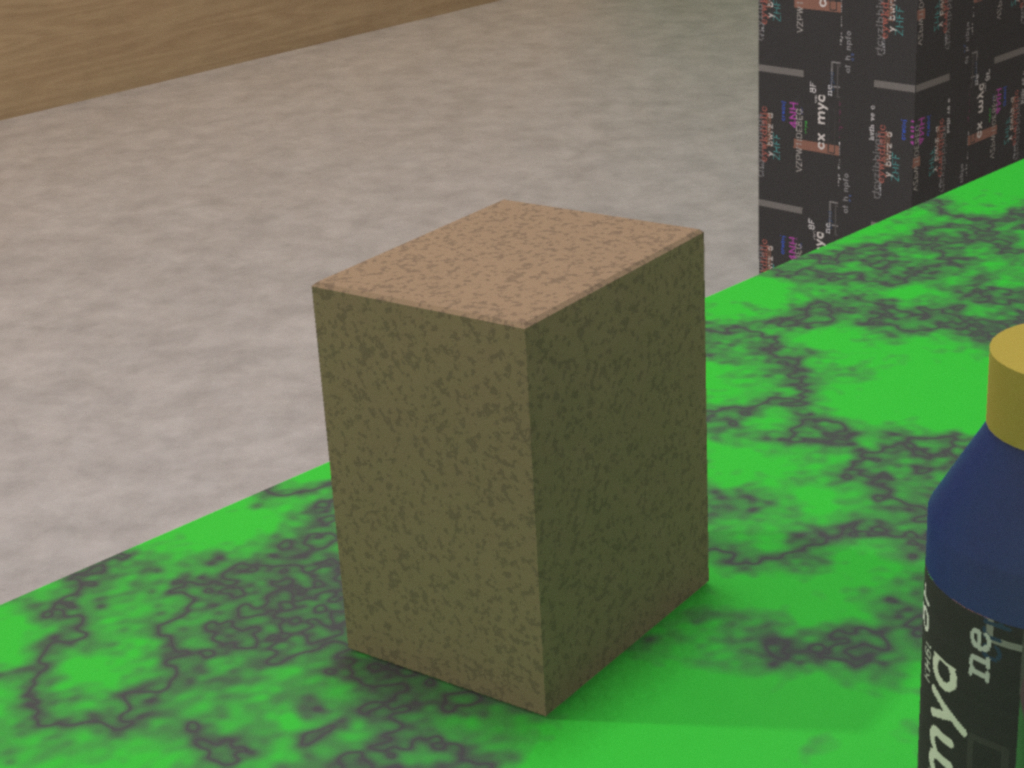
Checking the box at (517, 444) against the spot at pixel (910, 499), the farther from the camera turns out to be the spot at pixel (910, 499).
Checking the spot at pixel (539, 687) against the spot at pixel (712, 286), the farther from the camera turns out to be the spot at pixel (712, 286).
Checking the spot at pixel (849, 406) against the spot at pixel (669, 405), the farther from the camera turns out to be the spot at pixel (849, 406).
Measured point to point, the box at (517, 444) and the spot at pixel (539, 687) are 55 millimetres apart.
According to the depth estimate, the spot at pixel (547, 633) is 369 millimetres from the camera.
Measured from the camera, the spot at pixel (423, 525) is 377 millimetres away.
